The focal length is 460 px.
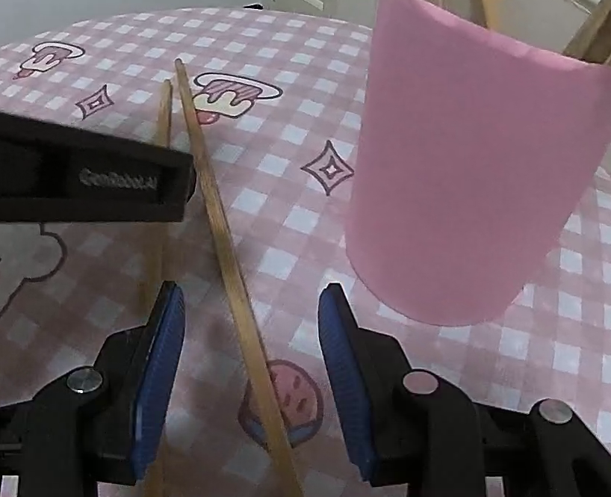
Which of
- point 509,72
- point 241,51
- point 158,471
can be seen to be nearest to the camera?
point 509,72

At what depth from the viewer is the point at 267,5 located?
1532 millimetres

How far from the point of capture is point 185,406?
5.30 inches

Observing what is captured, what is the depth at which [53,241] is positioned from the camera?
16.7 centimetres

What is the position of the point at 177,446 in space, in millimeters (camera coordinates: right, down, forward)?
(-36, 60, 127)

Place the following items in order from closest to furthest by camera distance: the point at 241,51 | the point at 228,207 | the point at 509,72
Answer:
the point at 509,72
the point at 228,207
the point at 241,51

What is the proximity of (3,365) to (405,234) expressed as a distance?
143 mm

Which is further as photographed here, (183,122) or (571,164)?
(183,122)

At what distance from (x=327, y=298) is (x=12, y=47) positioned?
12.39 inches

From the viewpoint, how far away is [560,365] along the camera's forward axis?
146 mm

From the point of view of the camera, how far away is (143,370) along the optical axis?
0.279 ft

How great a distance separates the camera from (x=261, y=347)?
0.15 meters

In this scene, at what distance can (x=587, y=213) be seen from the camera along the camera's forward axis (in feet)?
0.63

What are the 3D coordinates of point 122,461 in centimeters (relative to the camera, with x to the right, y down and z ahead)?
(-2.8, 3.6, 6.6)

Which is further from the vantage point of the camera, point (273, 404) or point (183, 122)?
point (183, 122)

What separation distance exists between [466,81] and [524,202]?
0.04 m

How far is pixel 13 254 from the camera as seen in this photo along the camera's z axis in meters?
0.16

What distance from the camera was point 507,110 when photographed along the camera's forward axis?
0.290ft

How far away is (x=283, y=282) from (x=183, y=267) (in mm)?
37

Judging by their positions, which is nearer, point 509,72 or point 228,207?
point 509,72

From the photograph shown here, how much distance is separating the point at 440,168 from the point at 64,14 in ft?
4.93

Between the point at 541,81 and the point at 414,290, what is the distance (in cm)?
8.3

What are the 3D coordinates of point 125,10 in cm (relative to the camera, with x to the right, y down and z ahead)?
(-57.9, -77.0, 129.2)
